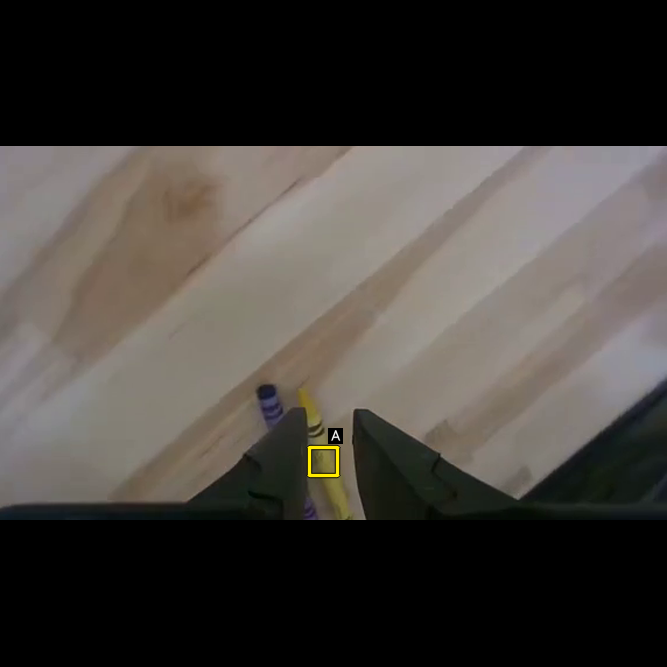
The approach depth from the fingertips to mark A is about 2.1 in.
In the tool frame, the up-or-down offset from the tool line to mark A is 1.9 in down.
